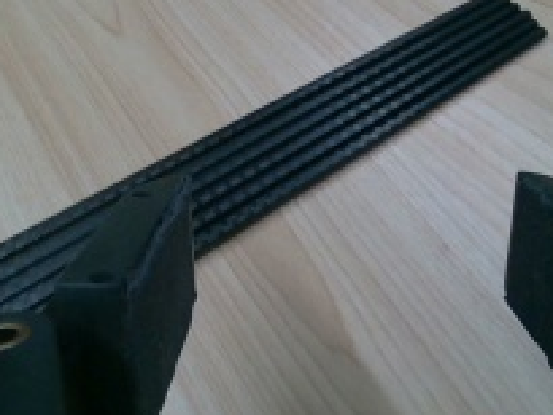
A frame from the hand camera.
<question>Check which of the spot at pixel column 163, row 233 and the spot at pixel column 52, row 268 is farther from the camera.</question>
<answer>The spot at pixel column 52, row 268.</answer>
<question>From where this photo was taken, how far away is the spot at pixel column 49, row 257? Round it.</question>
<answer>16 centimeters.</answer>
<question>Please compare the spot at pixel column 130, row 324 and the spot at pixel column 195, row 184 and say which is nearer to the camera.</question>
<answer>The spot at pixel column 130, row 324.</answer>
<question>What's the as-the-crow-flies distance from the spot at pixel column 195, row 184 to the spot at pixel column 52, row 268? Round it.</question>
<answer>4 centimeters.</answer>
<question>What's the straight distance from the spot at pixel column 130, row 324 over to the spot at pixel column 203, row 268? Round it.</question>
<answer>9 centimeters.</answer>
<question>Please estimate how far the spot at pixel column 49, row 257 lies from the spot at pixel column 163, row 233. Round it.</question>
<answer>10 centimeters.</answer>
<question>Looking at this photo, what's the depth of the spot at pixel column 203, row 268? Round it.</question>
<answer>16 centimeters.</answer>
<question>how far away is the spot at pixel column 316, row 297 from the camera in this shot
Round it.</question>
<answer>15 centimeters.</answer>
